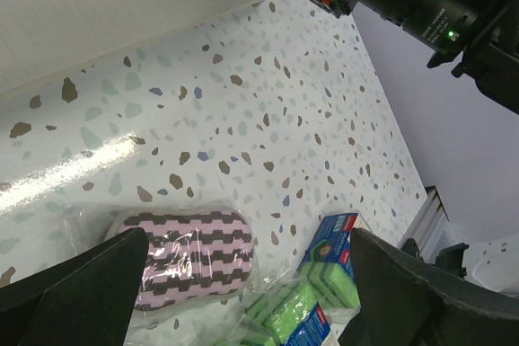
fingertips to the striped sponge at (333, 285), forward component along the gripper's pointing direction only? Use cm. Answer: 11.3
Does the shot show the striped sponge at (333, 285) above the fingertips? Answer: No.
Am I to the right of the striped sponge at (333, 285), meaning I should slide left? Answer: No.
